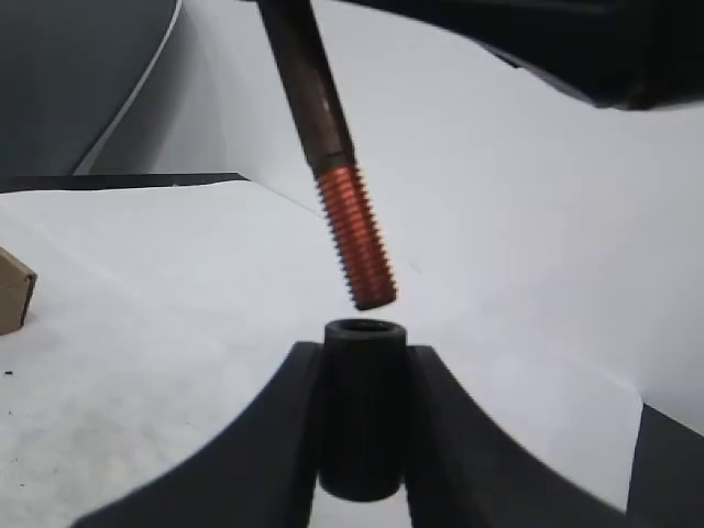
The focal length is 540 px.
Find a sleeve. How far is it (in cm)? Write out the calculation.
Location: (363, 411)
Endpoints: (364, 319), (364, 502)
Size in pixels = 502 - 319 = 183 px
Actual size ≈ 3.7 cm
Distance from the camera = focal length · actual size / size in pixels = 540 · 3.7 / 183 = 10.9 cm
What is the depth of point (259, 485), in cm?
6.7
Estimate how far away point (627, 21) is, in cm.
8.1
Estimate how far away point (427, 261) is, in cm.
71.5
